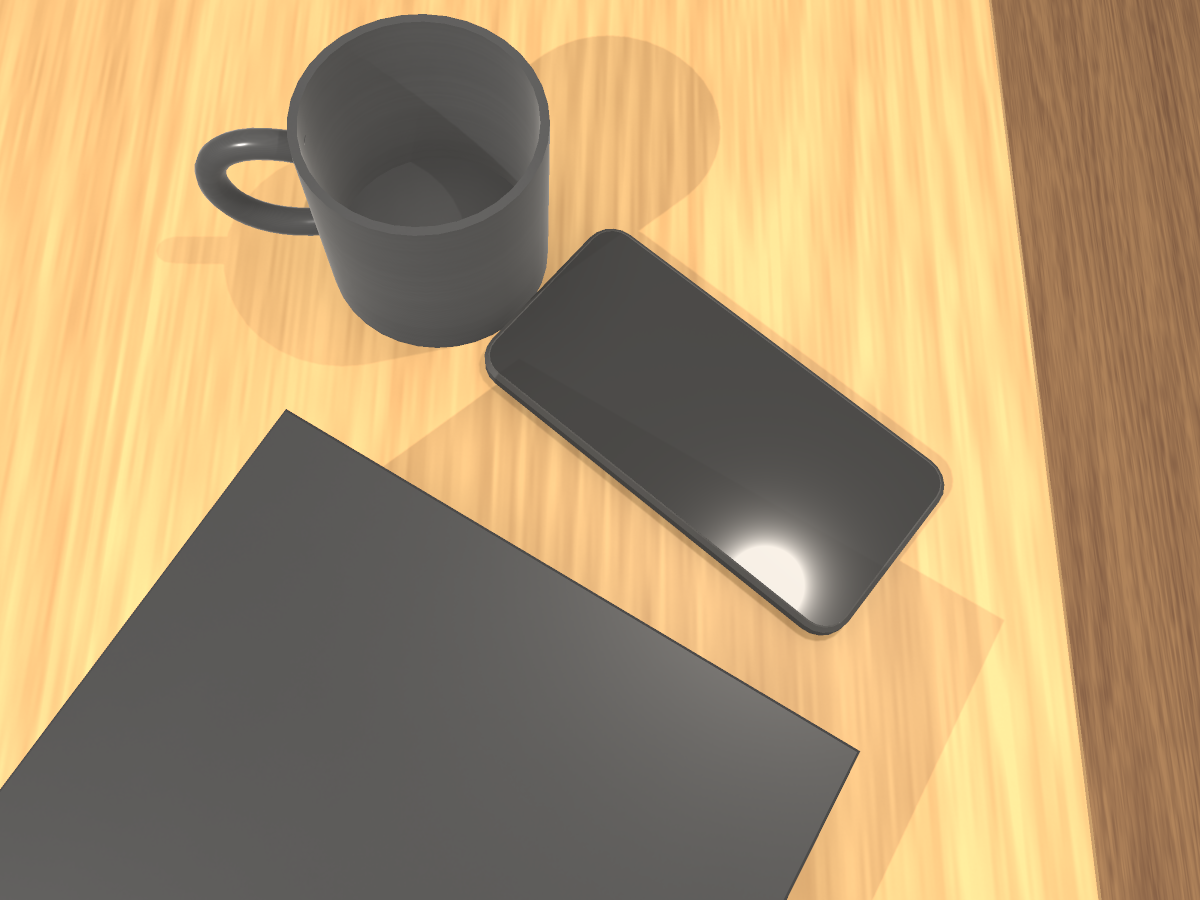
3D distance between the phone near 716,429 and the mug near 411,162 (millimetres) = 156
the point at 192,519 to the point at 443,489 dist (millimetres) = 86
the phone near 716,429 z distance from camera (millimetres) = 401
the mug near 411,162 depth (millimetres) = 436
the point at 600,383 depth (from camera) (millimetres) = 405
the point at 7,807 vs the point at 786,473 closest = point at 7,807
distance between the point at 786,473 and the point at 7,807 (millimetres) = 253
